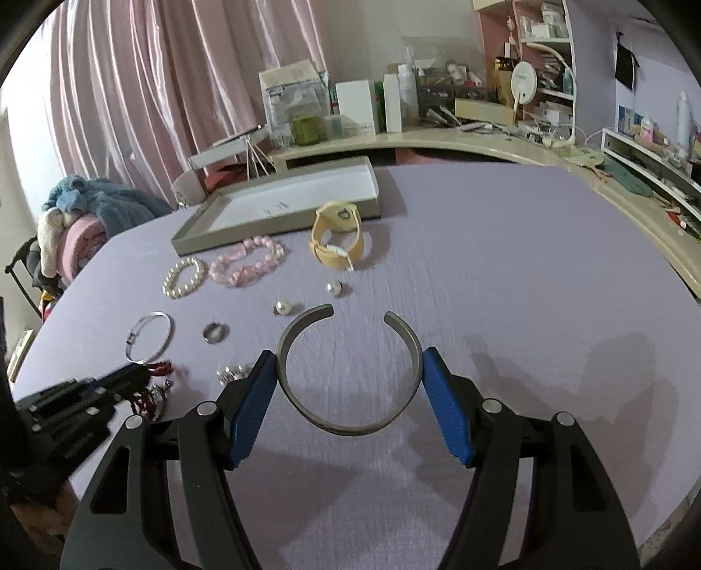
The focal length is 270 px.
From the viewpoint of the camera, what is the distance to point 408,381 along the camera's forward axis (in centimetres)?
16.0

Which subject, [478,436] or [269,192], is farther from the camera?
[269,192]

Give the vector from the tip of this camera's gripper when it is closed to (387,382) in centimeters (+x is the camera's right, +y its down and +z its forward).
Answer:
(2.3, 2.5, 3.4)

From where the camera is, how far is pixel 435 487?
0.108 metres

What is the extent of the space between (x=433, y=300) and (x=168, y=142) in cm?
130.0

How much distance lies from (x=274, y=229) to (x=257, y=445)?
0.805 ft

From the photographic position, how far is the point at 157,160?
3.056ft

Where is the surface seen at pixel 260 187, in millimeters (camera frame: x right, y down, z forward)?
(-166, -181, 458)

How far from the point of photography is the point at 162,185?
102.4cm

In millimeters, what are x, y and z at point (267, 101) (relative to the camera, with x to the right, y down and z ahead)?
(-280, -621, 729)

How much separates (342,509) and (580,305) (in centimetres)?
23.6

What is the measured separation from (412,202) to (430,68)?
33.23 inches

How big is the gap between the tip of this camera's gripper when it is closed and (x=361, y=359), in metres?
0.052

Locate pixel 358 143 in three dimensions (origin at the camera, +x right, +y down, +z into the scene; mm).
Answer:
(24, -408, 704)

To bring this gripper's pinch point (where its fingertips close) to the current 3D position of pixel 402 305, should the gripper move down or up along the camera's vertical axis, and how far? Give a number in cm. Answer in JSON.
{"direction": "up", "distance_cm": 2.0}

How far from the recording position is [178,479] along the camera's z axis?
0.119 meters

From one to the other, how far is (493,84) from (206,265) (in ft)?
3.948

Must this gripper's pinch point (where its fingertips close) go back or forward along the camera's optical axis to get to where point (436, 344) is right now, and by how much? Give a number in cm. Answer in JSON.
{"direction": "forward", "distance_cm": 4.8}

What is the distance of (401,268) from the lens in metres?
0.241

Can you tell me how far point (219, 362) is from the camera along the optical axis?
19.2 cm

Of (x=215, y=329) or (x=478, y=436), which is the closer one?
(x=478, y=436)

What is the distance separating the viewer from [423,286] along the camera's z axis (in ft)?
0.722

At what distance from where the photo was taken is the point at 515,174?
383 millimetres

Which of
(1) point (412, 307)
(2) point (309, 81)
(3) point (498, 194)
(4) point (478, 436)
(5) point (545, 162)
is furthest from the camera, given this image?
(2) point (309, 81)

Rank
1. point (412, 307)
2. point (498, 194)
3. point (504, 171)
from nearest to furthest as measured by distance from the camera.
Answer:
point (412, 307)
point (498, 194)
point (504, 171)

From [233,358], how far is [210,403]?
0.433 feet

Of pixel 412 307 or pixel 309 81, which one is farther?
pixel 309 81
